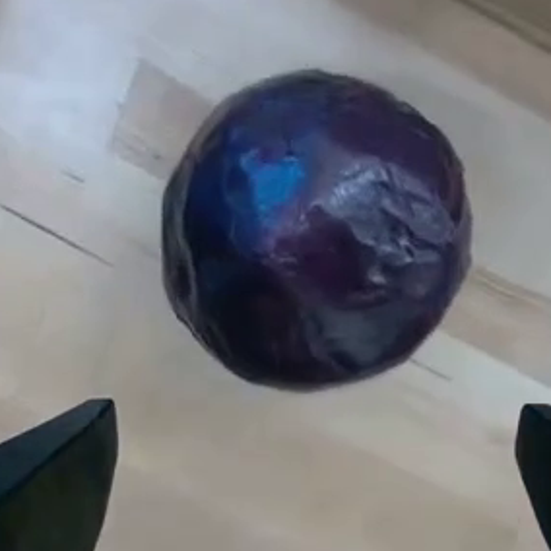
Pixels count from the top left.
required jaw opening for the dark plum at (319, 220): 2.4 in
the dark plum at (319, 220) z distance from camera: 4.5 in
